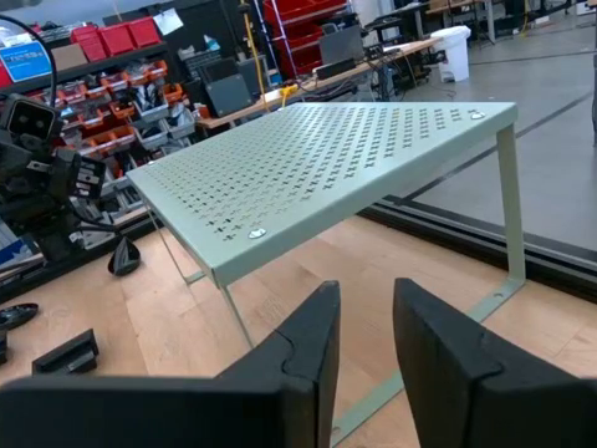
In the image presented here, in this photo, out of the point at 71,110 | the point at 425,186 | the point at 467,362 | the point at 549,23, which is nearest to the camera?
the point at 467,362

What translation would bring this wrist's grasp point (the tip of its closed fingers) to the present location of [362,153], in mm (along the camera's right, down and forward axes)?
(26, -67, 162)

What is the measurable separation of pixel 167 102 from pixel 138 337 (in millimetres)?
1944

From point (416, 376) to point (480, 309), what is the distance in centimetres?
26.3

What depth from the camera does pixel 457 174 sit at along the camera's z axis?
250.4 centimetres

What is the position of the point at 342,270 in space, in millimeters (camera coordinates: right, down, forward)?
(48, 50, 431)

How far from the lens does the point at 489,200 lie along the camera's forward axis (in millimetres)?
2109

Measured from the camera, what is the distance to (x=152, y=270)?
582mm

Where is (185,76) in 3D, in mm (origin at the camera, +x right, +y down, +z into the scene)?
(-650, -857, 2386)

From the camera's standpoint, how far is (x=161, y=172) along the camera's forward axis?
408 millimetres

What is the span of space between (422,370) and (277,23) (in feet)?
15.941

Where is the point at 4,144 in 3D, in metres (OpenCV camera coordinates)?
(-0.331, -0.089, 0.472)

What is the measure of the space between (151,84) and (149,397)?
2.342 metres

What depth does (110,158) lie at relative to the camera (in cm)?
219.2

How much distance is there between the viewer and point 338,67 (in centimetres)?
251.6

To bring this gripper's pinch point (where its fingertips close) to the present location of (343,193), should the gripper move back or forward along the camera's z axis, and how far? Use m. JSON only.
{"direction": "forward", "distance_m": 0.109}

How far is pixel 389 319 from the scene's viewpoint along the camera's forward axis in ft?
1.127

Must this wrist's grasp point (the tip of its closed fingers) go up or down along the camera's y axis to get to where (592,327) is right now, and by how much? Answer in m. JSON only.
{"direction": "down", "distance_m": 0.053}

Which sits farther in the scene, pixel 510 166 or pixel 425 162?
pixel 510 166

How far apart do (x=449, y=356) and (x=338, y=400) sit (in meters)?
0.245

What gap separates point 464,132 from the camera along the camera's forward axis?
247 mm

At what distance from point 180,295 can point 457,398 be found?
464mm

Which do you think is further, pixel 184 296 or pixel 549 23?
pixel 549 23

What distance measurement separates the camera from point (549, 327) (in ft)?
0.916

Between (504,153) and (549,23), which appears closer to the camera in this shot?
(504,153)

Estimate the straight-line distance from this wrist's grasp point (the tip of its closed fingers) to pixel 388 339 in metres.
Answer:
0.235

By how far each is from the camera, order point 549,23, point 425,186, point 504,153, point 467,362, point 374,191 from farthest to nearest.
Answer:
point 549,23, point 425,186, point 504,153, point 374,191, point 467,362
